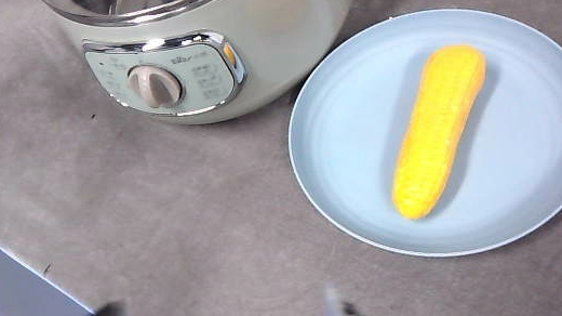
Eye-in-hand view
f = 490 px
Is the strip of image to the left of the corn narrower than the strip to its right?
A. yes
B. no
B
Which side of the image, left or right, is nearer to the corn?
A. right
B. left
A
